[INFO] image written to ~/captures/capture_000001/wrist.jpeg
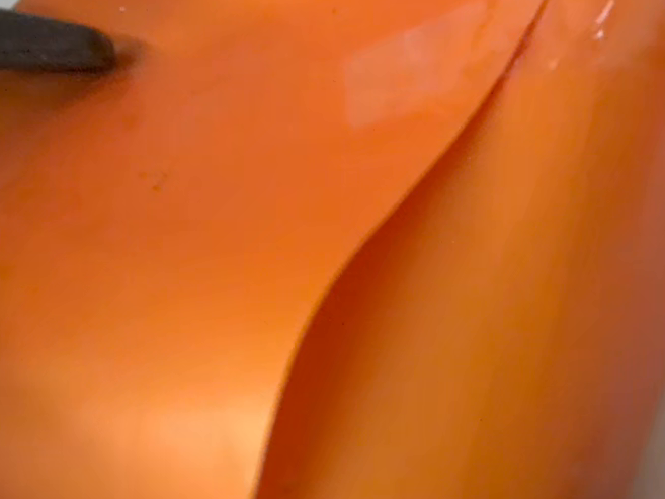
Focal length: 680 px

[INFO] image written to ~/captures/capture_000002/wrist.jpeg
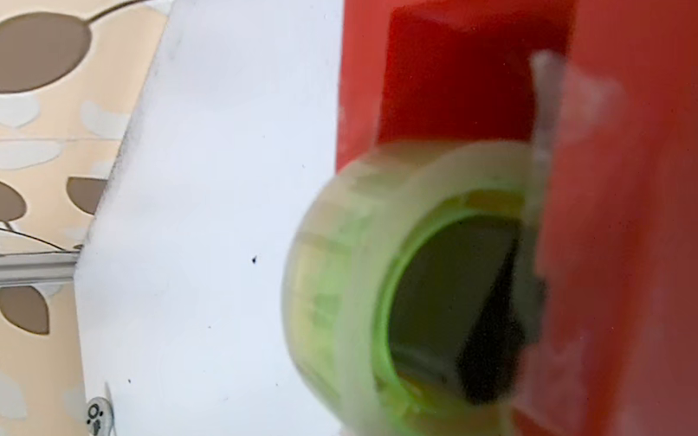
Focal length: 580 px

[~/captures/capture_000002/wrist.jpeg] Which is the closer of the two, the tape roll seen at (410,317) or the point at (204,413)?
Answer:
the tape roll seen at (410,317)
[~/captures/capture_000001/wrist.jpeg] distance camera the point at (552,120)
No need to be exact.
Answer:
roughly 3 inches
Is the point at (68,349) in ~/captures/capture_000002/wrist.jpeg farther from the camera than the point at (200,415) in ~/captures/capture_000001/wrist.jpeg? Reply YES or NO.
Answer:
YES
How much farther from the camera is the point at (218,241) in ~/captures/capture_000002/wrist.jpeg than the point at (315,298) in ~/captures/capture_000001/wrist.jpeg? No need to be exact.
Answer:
9 inches
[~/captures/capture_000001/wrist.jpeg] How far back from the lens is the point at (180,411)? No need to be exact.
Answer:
roughly 3 inches
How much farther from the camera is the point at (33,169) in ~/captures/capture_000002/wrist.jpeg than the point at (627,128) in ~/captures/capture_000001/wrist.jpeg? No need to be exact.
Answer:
19 inches
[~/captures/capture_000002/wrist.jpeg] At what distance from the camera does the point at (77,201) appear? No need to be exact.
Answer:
roughly 26 inches
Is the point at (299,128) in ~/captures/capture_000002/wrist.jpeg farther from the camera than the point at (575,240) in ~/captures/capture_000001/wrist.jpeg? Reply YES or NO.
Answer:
YES
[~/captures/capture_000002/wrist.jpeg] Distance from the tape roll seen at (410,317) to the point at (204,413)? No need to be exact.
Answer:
roughly 12 inches
